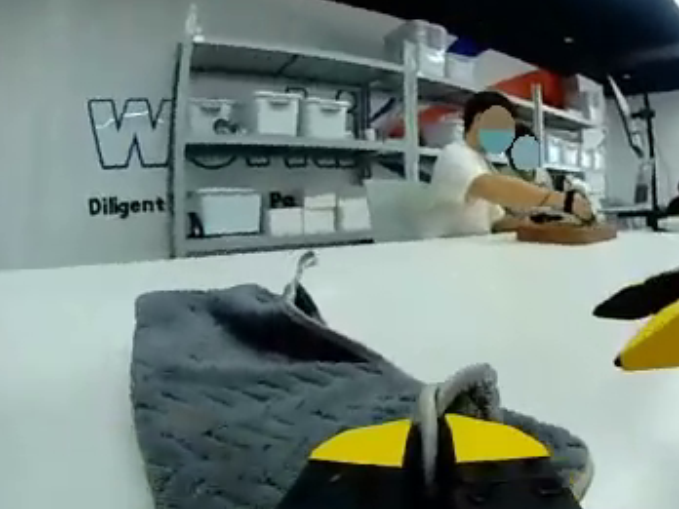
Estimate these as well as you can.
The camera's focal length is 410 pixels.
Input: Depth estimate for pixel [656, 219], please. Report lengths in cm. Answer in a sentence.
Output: In this image, the depth of pixel [656, 219] is roughly 162.4 cm.
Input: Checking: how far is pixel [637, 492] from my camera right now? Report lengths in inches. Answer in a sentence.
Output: From the viewpoint of this photo, pixel [637, 492] is 4.9 in away.
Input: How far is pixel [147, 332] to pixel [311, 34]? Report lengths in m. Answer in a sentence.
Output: Measured point to point, pixel [147, 332] and pixel [311, 34] are 3.188 m apart.
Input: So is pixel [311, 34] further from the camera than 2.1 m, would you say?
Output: Yep
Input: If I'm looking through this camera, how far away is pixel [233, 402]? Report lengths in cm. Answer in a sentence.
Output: Seen from the camera, pixel [233, 402] lies at a depth of 21.4 cm.
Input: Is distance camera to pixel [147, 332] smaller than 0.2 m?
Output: Nope
